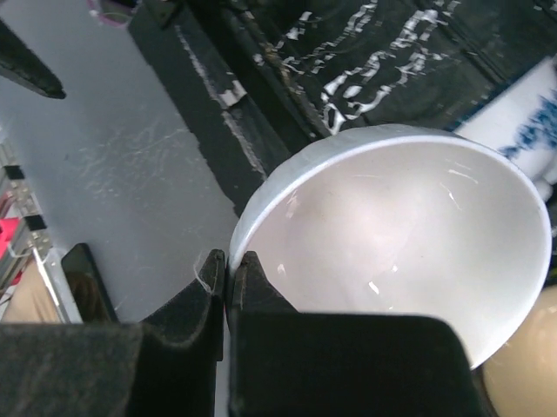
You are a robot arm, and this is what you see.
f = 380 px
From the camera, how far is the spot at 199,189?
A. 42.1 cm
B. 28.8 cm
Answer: A
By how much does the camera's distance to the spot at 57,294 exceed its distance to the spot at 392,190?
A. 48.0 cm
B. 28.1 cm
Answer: A
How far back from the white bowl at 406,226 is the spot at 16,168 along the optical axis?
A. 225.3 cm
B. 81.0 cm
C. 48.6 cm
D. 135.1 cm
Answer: C
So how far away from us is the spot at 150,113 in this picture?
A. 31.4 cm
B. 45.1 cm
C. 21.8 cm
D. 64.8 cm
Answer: B
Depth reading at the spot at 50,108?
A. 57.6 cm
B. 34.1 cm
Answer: A
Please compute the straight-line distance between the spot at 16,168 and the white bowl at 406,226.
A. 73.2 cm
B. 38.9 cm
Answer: A
